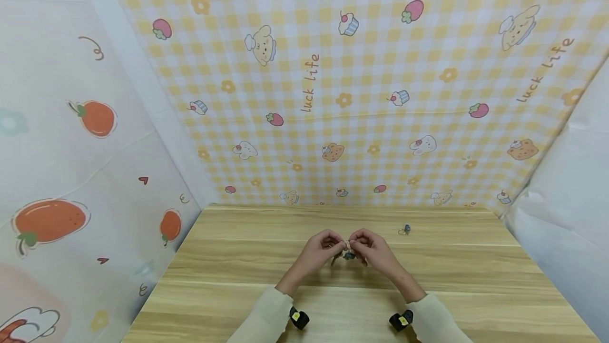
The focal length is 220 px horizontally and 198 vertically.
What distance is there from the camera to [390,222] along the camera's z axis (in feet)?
2.344

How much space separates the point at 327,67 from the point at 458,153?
1.469 ft

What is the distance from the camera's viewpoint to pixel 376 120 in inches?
22.99

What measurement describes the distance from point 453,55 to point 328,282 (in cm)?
65.2

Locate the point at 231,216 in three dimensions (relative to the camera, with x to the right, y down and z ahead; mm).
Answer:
(-264, 173, 772)

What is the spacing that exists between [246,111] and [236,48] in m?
0.155

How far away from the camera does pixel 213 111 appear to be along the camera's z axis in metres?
0.581

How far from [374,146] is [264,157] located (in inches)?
12.86

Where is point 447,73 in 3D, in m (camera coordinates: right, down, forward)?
(0.312, -0.243, 0.495)

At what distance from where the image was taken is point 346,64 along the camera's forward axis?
0.494 meters

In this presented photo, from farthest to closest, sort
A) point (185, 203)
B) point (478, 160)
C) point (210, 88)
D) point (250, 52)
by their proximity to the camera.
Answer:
point (185, 203) → point (478, 160) → point (210, 88) → point (250, 52)

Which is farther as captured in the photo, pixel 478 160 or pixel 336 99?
pixel 478 160

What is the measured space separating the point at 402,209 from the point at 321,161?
348 millimetres

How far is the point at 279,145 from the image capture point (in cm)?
63.8

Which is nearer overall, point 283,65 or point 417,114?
point 283,65

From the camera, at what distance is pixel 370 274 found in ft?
1.903

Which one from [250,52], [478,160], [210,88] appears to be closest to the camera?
[250,52]

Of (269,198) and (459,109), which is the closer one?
(459,109)

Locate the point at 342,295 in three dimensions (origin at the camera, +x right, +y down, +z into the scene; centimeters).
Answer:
(8.5, 33.6, 53.9)

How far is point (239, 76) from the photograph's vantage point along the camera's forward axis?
51.4 cm

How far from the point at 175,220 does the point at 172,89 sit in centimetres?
42.3

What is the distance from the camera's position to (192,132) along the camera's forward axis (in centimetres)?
62.3

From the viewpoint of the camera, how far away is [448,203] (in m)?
0.741
